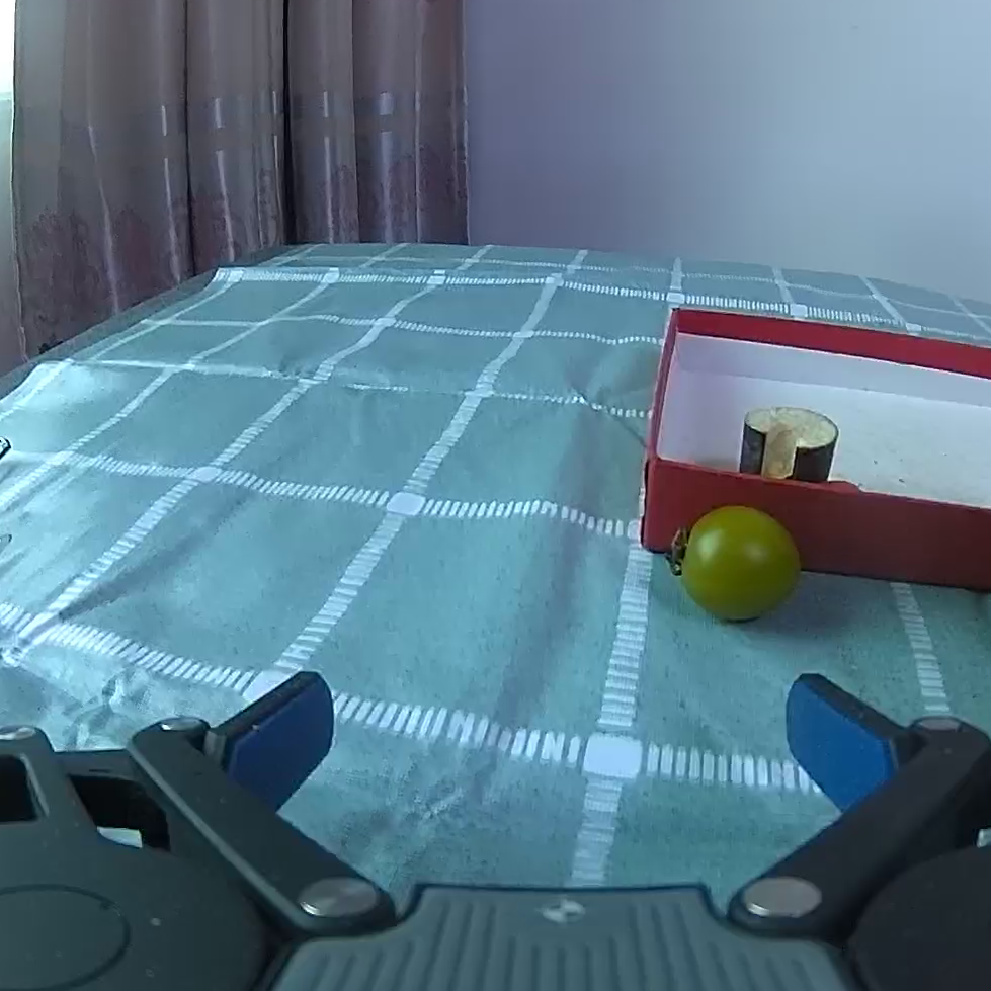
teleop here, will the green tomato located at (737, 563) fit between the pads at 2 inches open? yes
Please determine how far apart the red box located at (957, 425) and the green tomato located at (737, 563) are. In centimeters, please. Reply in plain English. The direct distance between the red box located at (957, 425) and the green tomato located at (737, 563) works out to 22.0 centimeters.
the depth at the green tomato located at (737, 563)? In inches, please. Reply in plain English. The camera sees the green tomato located at (737, 563) at a depth of 8.3 inches.
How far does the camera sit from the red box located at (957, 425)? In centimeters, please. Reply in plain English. Along the camera's viewing axis, the red box located at (957, 425) is 35.5 centimeters out.
